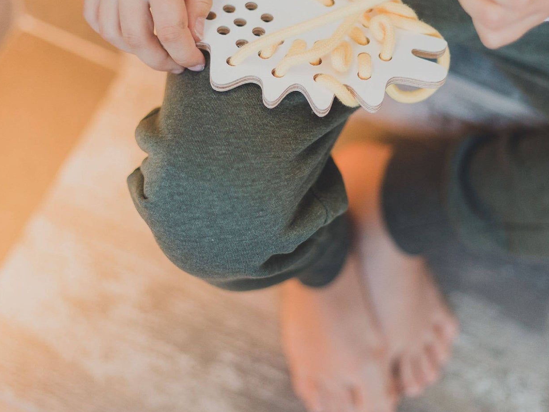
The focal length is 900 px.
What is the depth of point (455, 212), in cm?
67.1
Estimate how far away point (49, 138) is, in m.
0.740
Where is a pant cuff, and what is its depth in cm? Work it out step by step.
Location: (329, 254)
Edges: (313, 287), (348, 218)
Apparent size = sqrt((348 - 313)^2 + (287 - 218)^2) = 77 px
Physical size ≈ 5.5 cm
Distance = focal length * physical size / apparent size = 900 * 5.5 / 77 = 64.3 cm
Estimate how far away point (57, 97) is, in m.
0.757
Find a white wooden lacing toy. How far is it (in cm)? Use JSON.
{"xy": [292, 8], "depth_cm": 50.2}
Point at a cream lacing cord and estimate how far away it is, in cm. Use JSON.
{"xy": [350, 14], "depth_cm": 47.1}
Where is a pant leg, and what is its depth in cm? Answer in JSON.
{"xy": [257, 152], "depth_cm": 48.4}
